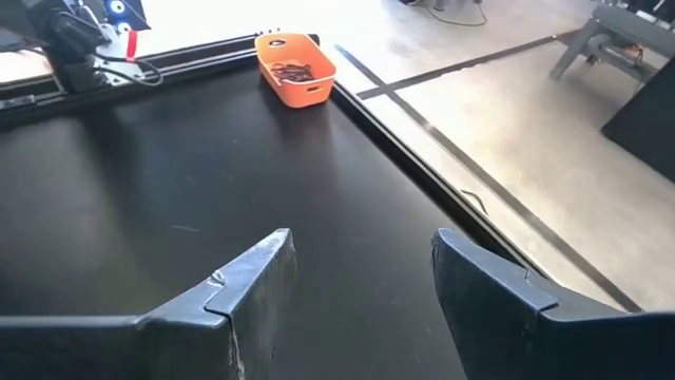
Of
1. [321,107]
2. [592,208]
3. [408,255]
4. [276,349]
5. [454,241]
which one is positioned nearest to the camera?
[454,241]

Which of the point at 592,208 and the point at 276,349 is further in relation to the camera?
the point at 592,208

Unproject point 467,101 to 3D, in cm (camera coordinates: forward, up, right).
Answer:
(226.5, 58.7, 86.8)

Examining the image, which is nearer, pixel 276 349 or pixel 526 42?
pixel 276 349

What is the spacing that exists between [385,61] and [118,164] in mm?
2228

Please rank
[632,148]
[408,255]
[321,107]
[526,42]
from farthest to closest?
[526,42] → [632,148] → [321,107] → [408,255]

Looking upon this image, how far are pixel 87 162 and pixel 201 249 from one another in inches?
8.61

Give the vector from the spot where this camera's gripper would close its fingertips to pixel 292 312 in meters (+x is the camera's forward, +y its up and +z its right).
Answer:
(0.275, -0.119, -0.060)

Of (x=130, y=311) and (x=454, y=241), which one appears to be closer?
(x=454, y=241)

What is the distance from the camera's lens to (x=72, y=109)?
524mm

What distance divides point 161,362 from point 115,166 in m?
0.52

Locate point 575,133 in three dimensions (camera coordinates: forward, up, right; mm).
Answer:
(2241, 376, 1575)

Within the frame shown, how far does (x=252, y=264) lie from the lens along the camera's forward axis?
0.08 metres

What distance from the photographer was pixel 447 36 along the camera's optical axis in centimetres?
282.5

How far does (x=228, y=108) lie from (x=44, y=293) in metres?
0.36

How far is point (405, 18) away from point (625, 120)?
70.53 inches

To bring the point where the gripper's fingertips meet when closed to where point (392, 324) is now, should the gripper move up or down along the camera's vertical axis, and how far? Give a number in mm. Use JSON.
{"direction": "down", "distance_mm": 136}

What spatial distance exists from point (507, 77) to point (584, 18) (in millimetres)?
1946

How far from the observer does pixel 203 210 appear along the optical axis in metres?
0.45

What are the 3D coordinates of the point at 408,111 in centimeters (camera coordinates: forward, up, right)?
(209.2, 48.3, 43.9)

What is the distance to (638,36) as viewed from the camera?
82.51 inches

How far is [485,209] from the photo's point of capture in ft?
5.58

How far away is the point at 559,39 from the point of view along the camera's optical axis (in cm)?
315.7

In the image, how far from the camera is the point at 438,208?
0.52 metres

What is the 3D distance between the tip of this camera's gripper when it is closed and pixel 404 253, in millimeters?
362

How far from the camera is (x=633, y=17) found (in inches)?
82.01

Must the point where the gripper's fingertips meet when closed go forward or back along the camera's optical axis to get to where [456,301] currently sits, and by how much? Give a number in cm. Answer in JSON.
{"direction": "back", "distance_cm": 2.0}
